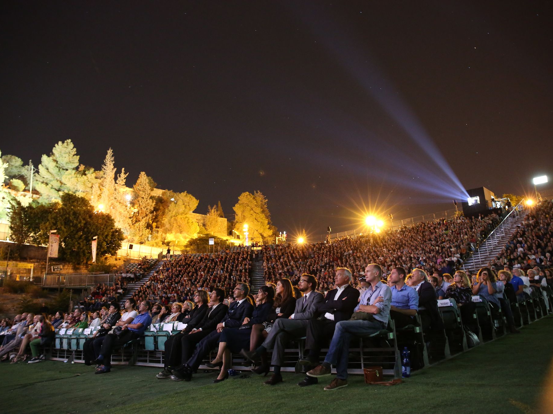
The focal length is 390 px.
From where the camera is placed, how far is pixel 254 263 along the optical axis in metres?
26.9

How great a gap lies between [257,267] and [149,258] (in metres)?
12.3

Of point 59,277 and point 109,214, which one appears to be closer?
point 59,277

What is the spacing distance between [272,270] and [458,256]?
411 inches

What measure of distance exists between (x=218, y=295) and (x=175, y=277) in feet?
65.8

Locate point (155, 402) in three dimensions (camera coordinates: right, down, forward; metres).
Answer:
(-1.25, 2.02, 4.08)

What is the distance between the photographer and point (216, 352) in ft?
21.1

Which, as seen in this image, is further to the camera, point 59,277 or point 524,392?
point 59,277

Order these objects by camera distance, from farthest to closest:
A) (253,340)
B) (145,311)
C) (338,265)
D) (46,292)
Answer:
(46,292) > (338,265) > (145,311) > (253,340)

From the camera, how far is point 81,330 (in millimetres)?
9095

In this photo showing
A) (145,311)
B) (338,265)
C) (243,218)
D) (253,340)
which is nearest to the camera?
(253,340)

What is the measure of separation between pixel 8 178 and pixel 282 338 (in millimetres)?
54146

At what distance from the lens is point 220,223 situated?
6203 centimetres

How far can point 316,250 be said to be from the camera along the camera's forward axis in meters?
25.4

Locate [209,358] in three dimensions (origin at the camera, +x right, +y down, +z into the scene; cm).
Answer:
(-106, 242, 629)

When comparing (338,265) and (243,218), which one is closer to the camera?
(338,265)

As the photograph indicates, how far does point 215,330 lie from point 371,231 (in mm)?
22846

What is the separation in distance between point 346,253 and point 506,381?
64.6 ft

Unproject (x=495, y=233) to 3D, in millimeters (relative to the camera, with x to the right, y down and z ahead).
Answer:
(11795, 1414, 20892)

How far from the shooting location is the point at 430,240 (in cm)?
2116

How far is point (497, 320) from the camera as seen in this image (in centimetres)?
685

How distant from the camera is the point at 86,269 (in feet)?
115

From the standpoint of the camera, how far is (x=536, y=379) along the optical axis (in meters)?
3.37
